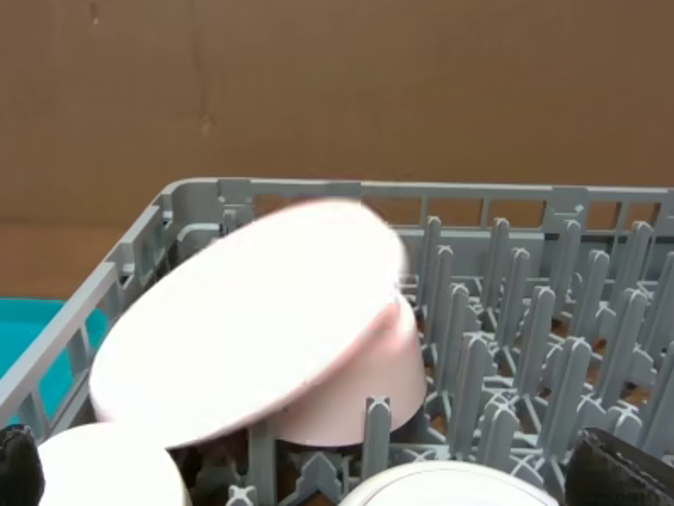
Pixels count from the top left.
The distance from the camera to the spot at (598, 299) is 17.1 in.
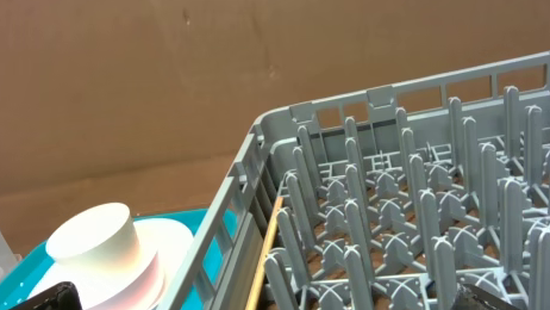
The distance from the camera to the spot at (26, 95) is 27.2 in.
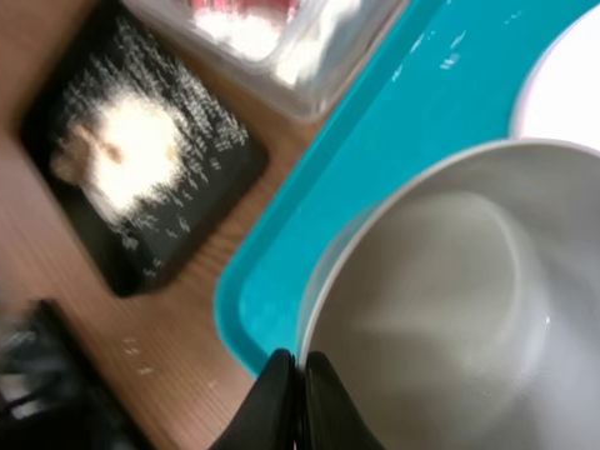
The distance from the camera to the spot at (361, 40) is 12.3 in.
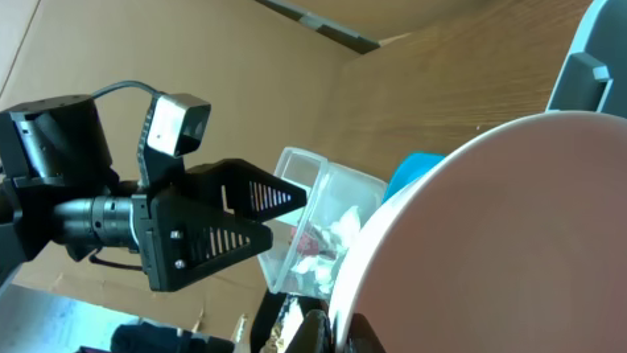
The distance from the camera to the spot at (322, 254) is 23.6 in.
